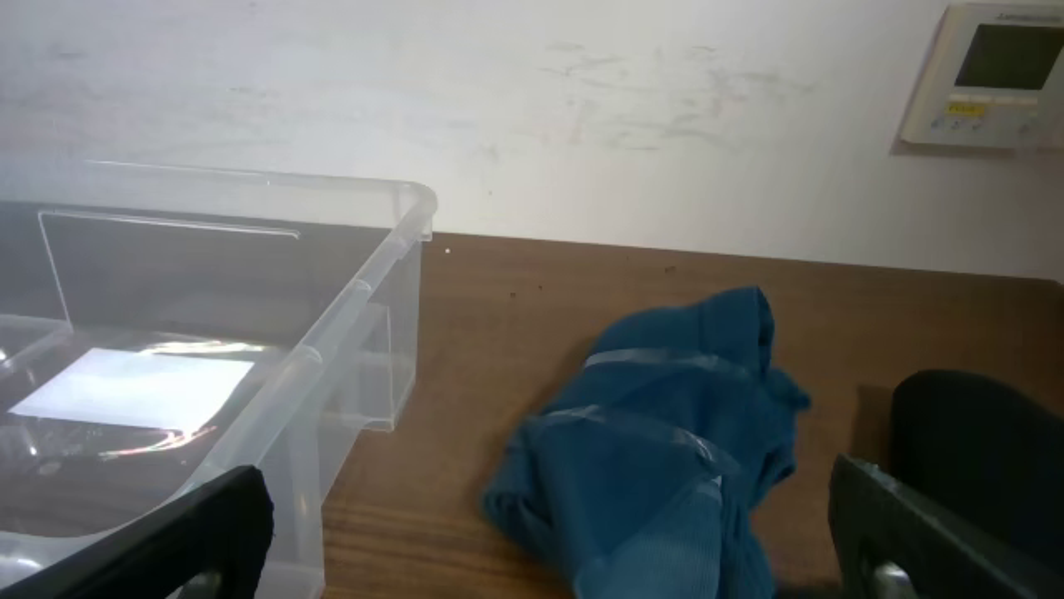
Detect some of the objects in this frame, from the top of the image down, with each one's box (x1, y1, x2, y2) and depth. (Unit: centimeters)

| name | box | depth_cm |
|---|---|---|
| white wall thermostat | [901, 5, 1064, 148] | 49.8 |
| clear plastic container | [0, 163, 436, 599] | 41.8 |
| blue folded cloth | [482, 288, 810, 599] | 25.4 |
| white paper | [10, 348, 253, 433] | 36.4 |

